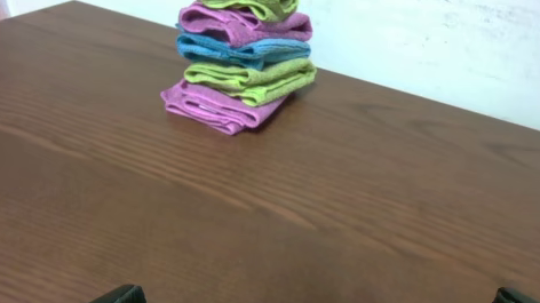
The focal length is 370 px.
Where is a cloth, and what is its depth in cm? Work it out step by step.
Location: (257, 87)
Endpoints: (250, 68), (251, 105)
Size in pixels = sqrt((251 - 250)^2 + (105 - 68)^2) = 37 px
Real size ≈ 4.1 cm
Distance from the camera = focal length * real size / size in pixels = 370 * 4.1 / 37 = 41.0 cm
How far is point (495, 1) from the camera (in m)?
0.519
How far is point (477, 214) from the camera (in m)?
0.392
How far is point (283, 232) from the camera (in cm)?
32.1
